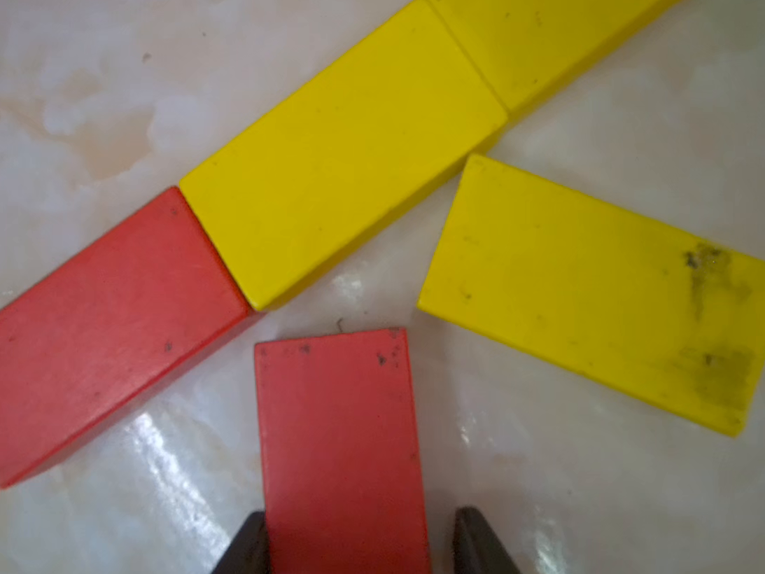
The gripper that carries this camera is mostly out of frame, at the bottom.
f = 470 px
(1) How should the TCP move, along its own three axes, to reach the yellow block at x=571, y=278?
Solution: 4.2 cm to the right; 4.6 cm up; 2.0 cm forward
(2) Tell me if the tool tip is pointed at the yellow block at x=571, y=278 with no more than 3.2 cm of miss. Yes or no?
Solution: no
